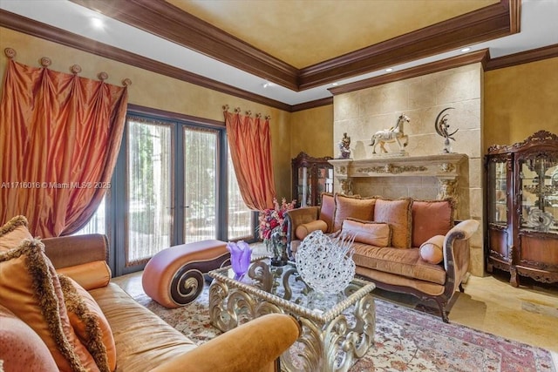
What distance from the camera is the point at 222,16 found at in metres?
3.20

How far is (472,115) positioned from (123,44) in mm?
4521

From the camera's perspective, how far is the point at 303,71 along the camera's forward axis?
480cm

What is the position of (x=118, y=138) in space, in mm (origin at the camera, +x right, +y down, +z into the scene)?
(-1986, -581, 3422)

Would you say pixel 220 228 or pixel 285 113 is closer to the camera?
pixel 220 228

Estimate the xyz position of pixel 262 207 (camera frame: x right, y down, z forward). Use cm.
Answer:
(-31, 42, 530)

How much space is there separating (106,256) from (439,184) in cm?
406

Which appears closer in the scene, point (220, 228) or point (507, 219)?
point (507, 219)

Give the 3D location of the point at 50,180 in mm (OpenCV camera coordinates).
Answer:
(-2413, -55, 2922)

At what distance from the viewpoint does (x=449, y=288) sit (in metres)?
2.47

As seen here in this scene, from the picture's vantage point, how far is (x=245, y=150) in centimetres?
499

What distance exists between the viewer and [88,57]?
3.26 m

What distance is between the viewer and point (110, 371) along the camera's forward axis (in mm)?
1069

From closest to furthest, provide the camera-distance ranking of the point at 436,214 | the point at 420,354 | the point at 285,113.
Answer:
1. the point at 420,354
2. the point at 436,214
3. the point at 285,113

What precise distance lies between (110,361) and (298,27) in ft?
12.1

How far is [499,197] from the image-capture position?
3602 mm

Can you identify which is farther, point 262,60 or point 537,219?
point 262,60

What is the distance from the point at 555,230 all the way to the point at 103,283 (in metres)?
4.58

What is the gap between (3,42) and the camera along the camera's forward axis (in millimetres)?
2730

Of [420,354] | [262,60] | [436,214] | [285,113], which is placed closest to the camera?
[420,354]

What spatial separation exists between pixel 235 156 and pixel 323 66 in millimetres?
2084

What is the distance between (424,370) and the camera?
1847mm

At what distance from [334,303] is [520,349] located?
1.48m
